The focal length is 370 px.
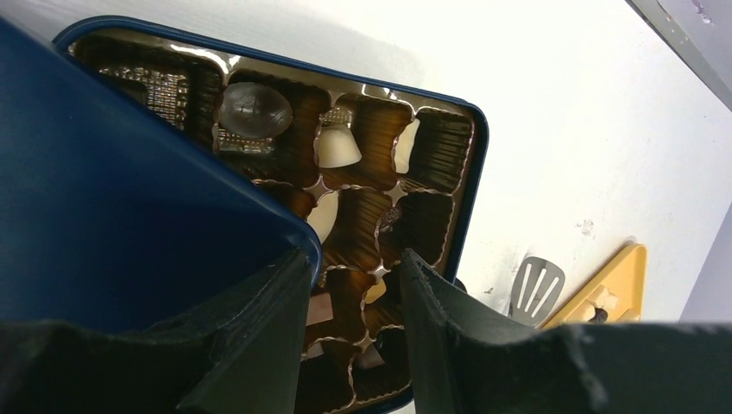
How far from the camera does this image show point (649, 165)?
0.45 meters

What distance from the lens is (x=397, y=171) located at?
201mm

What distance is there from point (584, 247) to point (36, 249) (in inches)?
18.58

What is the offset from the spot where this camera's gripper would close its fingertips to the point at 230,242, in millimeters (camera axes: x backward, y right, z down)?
(25, -40, -7)

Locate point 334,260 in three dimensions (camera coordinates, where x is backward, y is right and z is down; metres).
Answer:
(-0.199, -0.016, 0.026)

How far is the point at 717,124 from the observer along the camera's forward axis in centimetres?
53.6

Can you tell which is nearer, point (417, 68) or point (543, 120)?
point (417, 68)

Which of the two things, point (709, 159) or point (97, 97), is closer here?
point (97, 97)

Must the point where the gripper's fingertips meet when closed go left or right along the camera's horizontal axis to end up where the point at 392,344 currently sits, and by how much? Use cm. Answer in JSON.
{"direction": "right", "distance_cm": 2.3}

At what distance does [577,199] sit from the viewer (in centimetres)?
38.3

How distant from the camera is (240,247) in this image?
126 millimetres

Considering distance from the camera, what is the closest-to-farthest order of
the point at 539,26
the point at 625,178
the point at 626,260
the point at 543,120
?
1. the point at 539,26
2. the point at 543,120
3. the point at 625,178
4. the point at 626,260

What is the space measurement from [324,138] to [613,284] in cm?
49.0

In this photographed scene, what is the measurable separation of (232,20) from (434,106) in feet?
0.33

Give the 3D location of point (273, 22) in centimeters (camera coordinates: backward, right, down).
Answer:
(-17.9, -4.4, -9.1)

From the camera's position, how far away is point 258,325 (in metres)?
0.08

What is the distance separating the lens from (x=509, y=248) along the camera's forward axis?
1.126 ft

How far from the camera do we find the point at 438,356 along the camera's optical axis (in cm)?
6.7

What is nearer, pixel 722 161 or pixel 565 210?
pixel 565 210

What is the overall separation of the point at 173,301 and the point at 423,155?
0.15 m

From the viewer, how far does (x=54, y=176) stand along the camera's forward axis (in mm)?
97

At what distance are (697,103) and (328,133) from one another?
54.4 cm

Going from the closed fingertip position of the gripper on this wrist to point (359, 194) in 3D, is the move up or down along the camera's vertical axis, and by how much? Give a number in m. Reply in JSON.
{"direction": "up", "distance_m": 0.026}

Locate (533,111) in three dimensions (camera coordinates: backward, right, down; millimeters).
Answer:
(-304, 139, -82)

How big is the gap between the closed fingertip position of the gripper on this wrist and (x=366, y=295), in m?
0.07

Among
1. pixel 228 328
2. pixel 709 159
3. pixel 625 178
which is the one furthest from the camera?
pixel 709 159

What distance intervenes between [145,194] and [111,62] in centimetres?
6.9
